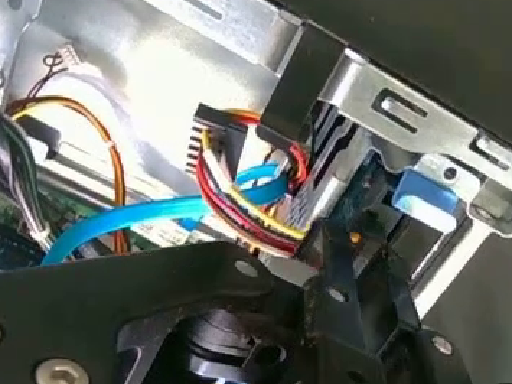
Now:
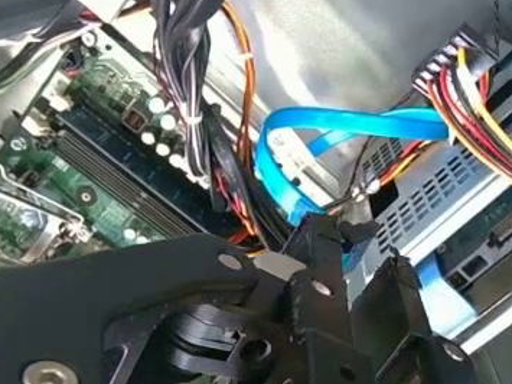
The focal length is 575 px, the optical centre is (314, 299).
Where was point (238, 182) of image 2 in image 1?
hidden
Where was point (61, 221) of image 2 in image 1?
out of view
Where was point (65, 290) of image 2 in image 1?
on the gripper
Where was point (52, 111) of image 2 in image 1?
out of view
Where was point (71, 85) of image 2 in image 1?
out of view
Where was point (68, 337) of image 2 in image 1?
on the gripper
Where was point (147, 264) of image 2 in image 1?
on the gripper
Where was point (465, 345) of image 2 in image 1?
out of view
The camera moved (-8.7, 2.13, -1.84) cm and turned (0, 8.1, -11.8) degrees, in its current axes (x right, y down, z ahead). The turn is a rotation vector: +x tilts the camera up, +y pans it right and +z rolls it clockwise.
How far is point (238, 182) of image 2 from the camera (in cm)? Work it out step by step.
In image 1: hidden, so can't triangulate
Estimated depth ≈ 25.6 cm
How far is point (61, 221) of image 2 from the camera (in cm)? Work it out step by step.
In image 1: out of view, so can't triangulate
Estimated depth ≈ 32.3 cm
